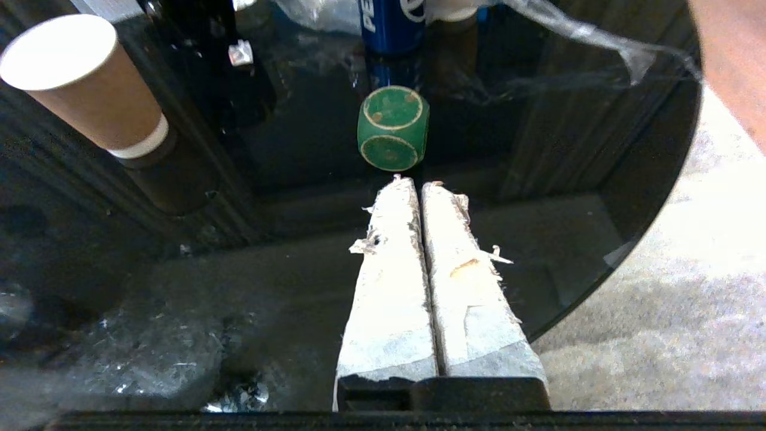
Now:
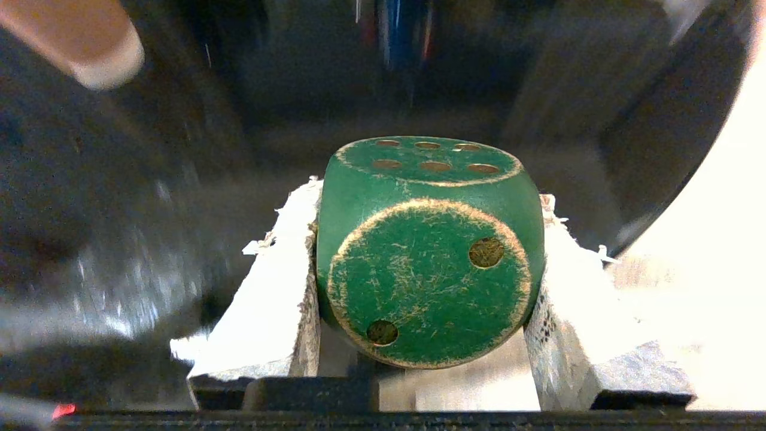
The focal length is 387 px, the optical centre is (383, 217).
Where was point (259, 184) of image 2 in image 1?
[272, 244]
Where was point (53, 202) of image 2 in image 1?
[87, 270]
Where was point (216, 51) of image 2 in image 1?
[233, 129]
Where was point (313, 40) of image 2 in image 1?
[317, 114]
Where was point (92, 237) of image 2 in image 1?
[120, 300]
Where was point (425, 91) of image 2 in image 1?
hidden
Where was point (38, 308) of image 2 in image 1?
[69, 370]
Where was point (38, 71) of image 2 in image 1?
[79, 156]
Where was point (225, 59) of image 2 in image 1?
[241, 136]
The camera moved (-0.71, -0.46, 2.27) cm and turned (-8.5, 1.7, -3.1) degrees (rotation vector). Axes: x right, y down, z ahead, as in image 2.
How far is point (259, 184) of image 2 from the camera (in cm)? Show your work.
Match in image 1: (272, 244)
Lens distortion: small
Without the rotation = (272, 244) rotated by (8.5, -1.7, 3.1) degrees = (259, 180)
Disparity in y = 180 - 184 = -4 px, too small to triangulate
Depth ≈ 27.8 cm
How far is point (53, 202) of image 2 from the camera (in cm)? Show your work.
Match in image 1: (87, 270)
Lens distortion: small
Without the rotation = (87, 270) rotated by (8.5, -1.7, 3.1) degrees = (69, 196)
Disparity in x = 69 - 53 = 16 px
Pixels from centre = 69 - 383 = -314 px
Depth = (focal length * move right - pixels from centre * move ahead) / disparity = (387 * (-0.71) - (-314) * 2.27) / 16 = (-274.77 - (-712.78)) / 16 = 438.01 / 16 = 27.4 cm
